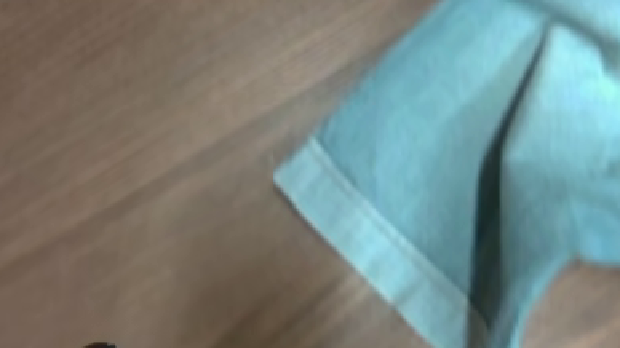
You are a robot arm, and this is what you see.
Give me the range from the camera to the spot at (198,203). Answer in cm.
31.5
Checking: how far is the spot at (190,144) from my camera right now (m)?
0.319
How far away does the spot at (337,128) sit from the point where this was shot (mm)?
314
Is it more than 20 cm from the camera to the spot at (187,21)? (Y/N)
Y
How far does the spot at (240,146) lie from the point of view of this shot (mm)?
317
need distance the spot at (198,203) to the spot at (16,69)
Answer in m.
0.133
